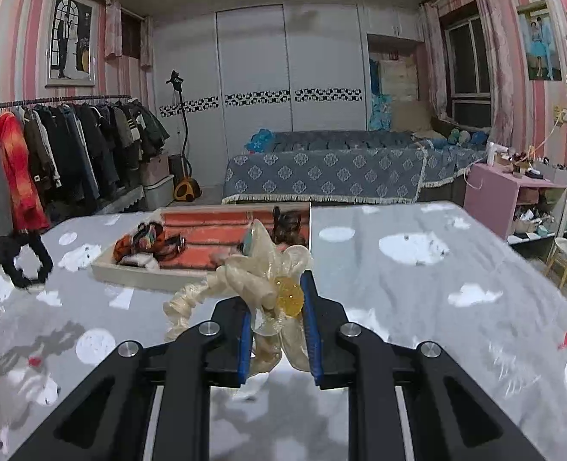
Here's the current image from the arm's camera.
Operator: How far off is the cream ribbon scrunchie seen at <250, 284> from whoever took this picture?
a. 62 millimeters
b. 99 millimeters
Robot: b.
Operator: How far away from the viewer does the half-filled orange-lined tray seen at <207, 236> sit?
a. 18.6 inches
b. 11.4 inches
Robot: a.
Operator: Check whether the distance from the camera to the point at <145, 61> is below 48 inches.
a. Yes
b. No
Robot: b.
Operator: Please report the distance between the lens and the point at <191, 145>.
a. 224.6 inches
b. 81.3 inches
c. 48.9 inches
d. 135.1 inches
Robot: d.
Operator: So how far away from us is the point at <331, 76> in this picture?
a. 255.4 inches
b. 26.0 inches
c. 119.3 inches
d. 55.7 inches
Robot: c.
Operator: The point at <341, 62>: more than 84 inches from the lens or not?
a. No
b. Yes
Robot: b.
